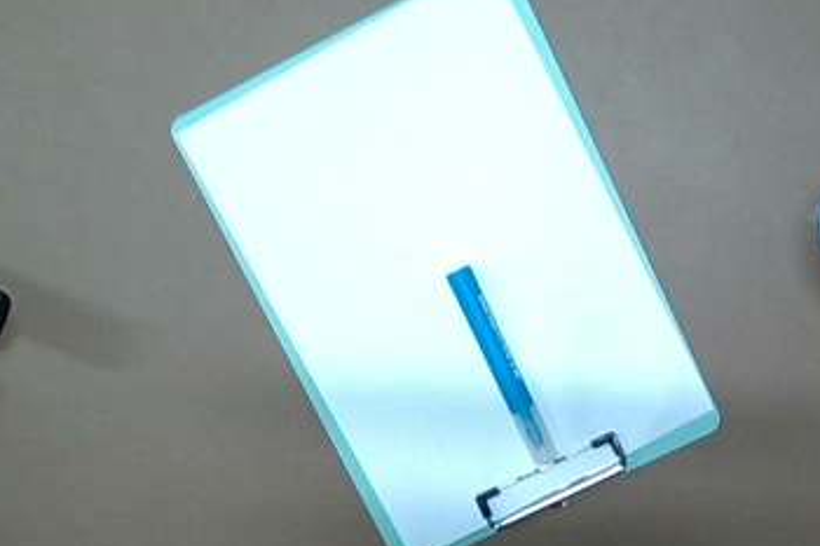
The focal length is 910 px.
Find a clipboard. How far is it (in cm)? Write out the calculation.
Position in the image: (420, 151)
Edge pixels: (333, 35), (566, 500)
Size in pixels = √((566 − 333)² + (500 − 35)²) = 520 px
Physical size ≈ 30.9 cm
Depth = focal length × physical size / size in pixels = 910 × 30.9 / 520 = 54.1 cm
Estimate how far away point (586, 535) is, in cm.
57.1
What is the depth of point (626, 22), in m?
0.523
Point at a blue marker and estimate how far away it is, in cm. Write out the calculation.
Position in the image: (467, 287)
Edge pixels: (457, 269), (547, 462)
Size in pixels = √((547 − 457)² + (462 − 269)²) = 213 px
Physical size ≈ 13.0 cm
Depth = focal length × physical size / size in pixels = 910 × 13.0 / 213 = 55.5 cm
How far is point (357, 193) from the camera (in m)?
0.540
